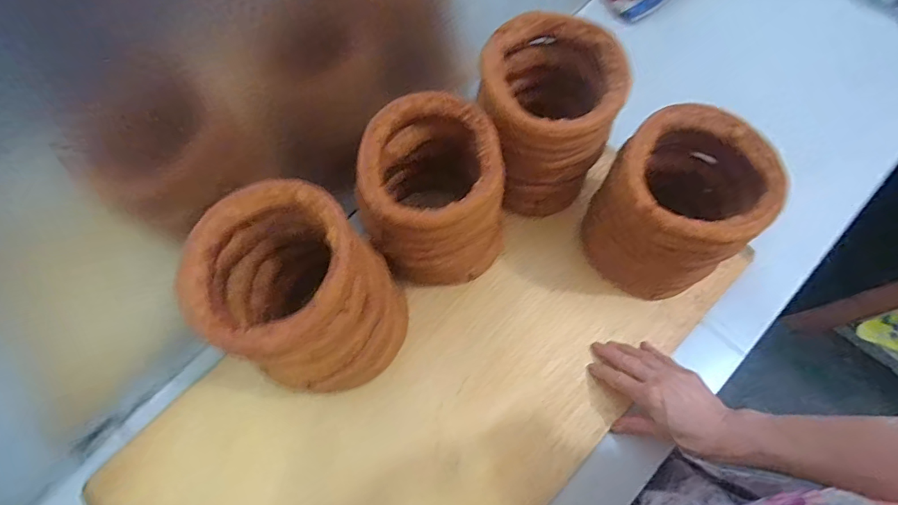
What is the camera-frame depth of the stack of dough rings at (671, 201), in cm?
53.2
